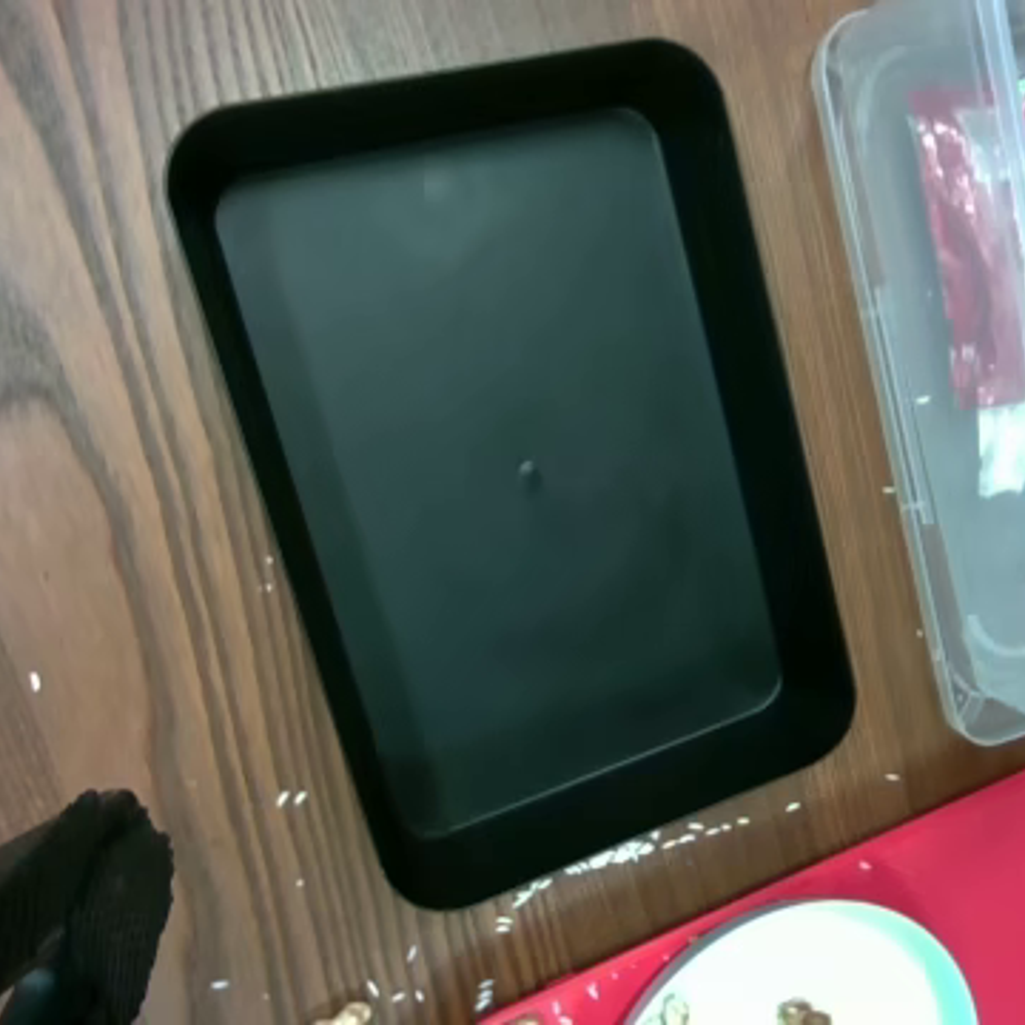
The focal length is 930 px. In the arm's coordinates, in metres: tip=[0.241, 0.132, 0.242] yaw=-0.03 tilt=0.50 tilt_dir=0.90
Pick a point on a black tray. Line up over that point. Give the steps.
Black tray: at (465, 232)
Going straight down, the gripper lands at: (387, 563)
Gap right in the picture ≈ 0.028 m
Gap up in the picture ≈ 0.122 m
Picture right, in the arm's axes = (cos(yaw), sin(yaw)) = (cos(-0.03), sin(-0.03)) = (1.000, -0.030)
Picture up, in the arm's axes = (-sin(yaw), cos(yaw)) = (0.030, 1.000)
Move = gap right · picture right + gap up · picture up = 0.028 · (1.000, -0.030) + 0.122 · (0.030, 1.000) = (0.032, 0.121) m
New position = tip + move = (0.241, 0.132) + (0.032, 0.121) = (0.273, 0.253) m
Length of the move = √(0.032² + 0.121²) = 0.125 m
Lined up before moving (within 0.02 m)? 0.125 ≥ 0.02, so no
